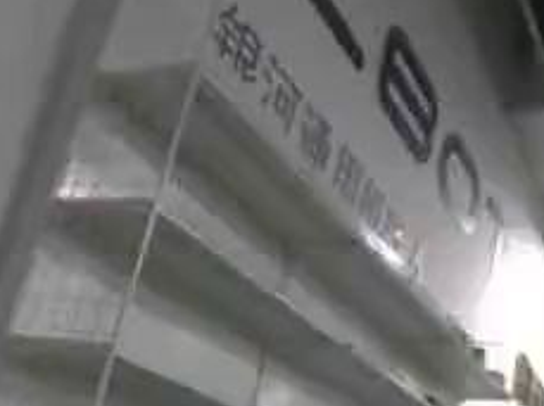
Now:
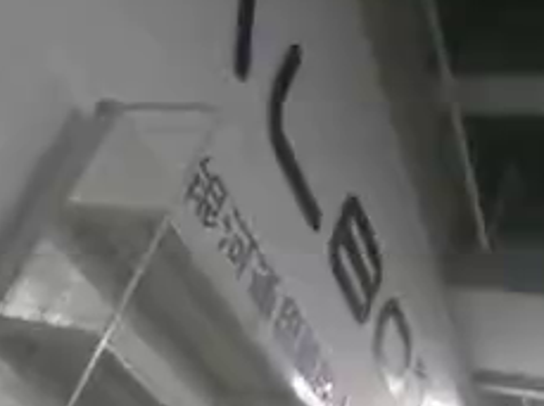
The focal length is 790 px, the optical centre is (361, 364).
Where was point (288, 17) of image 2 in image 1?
out of view
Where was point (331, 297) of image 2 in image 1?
[387, 140]
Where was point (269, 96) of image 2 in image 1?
out of view
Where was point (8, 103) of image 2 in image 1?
out of view
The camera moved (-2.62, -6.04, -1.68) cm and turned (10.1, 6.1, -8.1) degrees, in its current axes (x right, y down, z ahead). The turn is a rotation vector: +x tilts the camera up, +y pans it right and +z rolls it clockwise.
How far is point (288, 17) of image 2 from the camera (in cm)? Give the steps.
Match in image 1: out of view, so can't triangulate
Estimated depth ≈ 279.5 cm
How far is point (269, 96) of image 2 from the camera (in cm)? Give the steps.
Match in image 1: out of view, so can't triangulate
Estimated depth ≈ 275.0 cm
